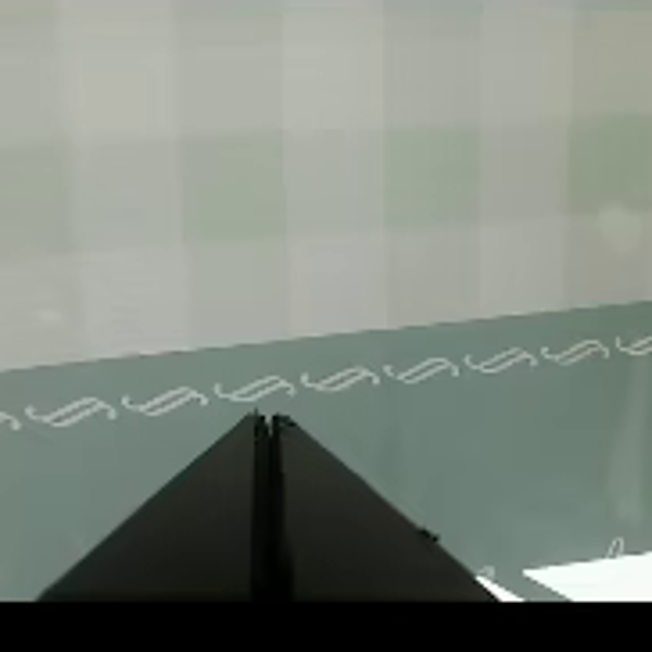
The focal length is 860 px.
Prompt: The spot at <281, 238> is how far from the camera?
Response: 12.8 inches

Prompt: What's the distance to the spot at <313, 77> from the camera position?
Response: 12.5 inches

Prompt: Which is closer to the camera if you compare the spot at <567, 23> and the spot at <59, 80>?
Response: The spot at <59, 80>

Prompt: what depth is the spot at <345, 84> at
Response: 12.7 inches

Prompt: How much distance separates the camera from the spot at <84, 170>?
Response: 11.9 inches

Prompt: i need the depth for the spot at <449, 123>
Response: 13.2 inches

